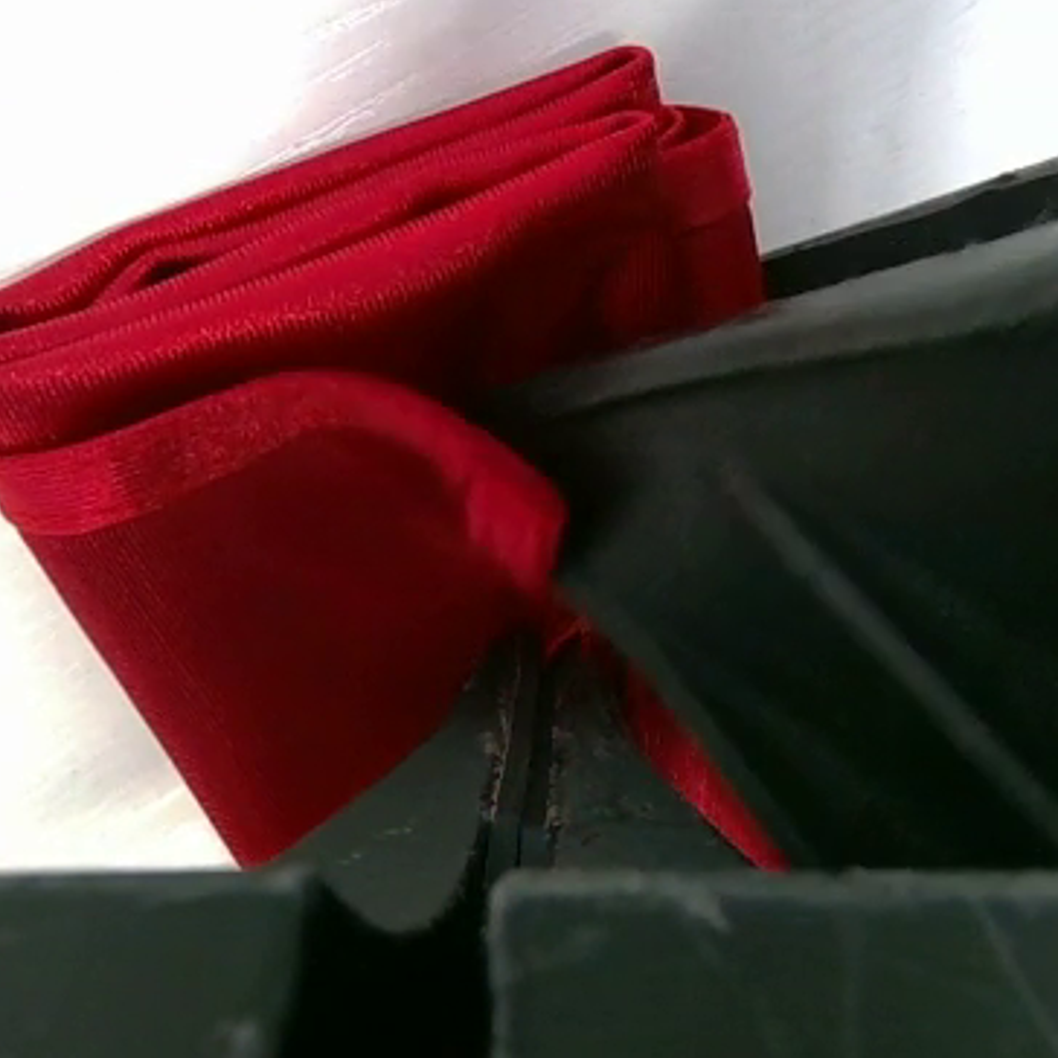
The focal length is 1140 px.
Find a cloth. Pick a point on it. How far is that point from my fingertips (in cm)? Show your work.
Where the fingertips would meet: at (544, 663), depth ≈ 14.9 cm
Cloth: at (210, 405), depth ≈ 10.6 cm
Ahead = object depth − fingertip depth = 10.6 − 14.9 = -4.3 cm
Right of the fingertips ≈ -2.9 cm
Down from the fingertips ≈ -2.9 cm
Distance = √(ahead² + right² + down²) = √((-4.3)² + (-2.9)² + (-2.9)²) = 5.9 cm
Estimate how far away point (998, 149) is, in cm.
16.2
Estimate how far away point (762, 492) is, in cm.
9.0
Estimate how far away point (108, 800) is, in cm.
14.3
